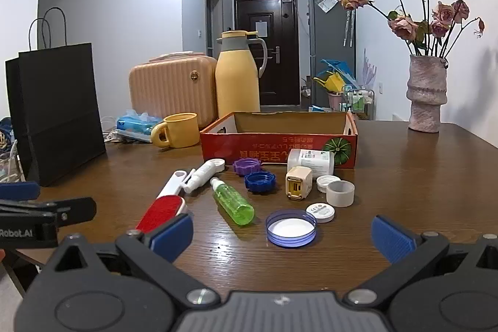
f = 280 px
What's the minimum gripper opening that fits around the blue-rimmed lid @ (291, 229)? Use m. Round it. 0.07 meters
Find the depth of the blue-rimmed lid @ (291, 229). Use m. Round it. 0.36 meters
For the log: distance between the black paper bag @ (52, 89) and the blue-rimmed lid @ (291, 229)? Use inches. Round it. 25 inches
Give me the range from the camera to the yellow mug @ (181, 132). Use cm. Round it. 70 centimeters
